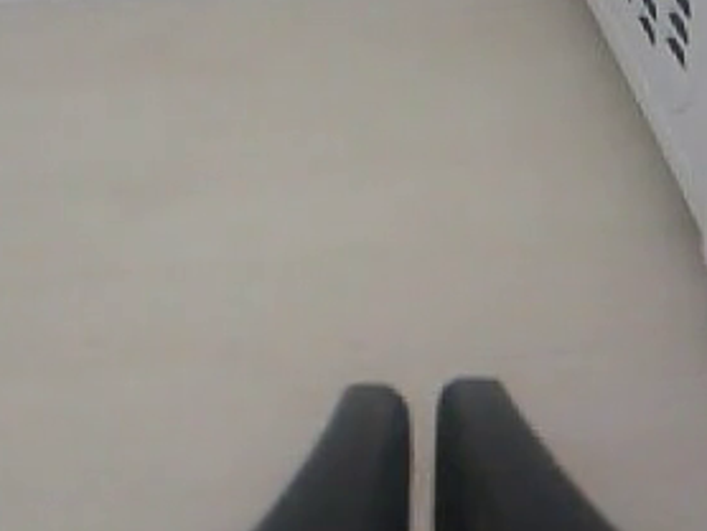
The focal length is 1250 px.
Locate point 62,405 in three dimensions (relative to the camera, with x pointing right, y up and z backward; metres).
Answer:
(-0.093, -0.044, -0.412)

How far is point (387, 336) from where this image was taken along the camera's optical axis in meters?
0.43

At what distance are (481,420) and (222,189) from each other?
1.347ft

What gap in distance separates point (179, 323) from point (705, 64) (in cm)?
19.8

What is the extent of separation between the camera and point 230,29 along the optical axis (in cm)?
63.5

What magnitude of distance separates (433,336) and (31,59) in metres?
0.29

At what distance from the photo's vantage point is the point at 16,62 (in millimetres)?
617

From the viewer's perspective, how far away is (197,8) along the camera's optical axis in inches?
25.87

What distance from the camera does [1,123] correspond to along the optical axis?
1.862ft

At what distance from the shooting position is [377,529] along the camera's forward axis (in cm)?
8.8

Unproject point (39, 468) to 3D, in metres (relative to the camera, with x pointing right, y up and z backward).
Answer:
(-0.094, -0.061, -0.389)

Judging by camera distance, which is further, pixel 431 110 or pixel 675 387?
pixel 431 110

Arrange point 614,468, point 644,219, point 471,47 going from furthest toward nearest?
point 471,47 → point 644,219 → point 614,468

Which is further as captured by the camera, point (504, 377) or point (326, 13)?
point (326, 13)

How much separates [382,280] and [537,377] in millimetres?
75

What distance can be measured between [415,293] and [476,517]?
1.162 feet

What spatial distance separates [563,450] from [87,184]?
0.791 ft

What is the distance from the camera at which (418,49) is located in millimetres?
604

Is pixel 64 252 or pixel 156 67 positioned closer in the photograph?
pixel 64 252

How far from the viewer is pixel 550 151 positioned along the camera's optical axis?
20.35 inches

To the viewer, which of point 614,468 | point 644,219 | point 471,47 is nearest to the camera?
point 614,468

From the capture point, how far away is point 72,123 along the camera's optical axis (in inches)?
22.18

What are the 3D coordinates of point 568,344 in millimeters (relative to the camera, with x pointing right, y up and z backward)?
(72, -26, -416)
